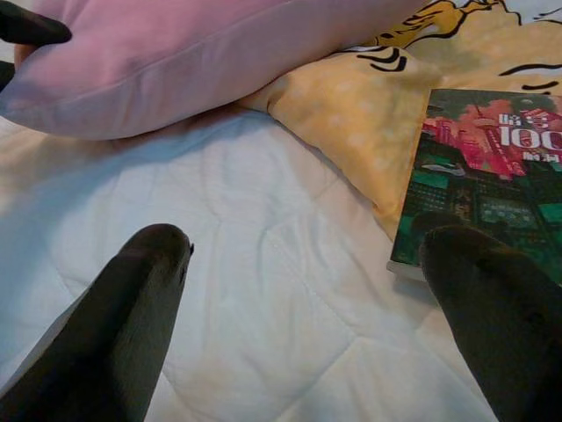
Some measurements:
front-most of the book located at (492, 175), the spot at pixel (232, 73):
the book located at (492, 175)
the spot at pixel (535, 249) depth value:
18.8cm
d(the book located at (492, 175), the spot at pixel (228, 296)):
18.7cm
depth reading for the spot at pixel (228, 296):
23.4cm
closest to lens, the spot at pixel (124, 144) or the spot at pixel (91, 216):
the spot at pixel (91, 216)
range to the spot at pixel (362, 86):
27.9cm
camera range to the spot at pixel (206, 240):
26.0cm
